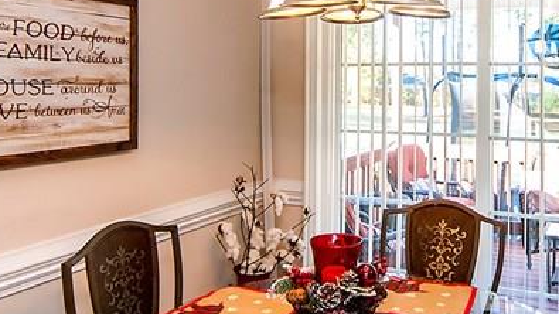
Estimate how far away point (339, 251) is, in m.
1.50
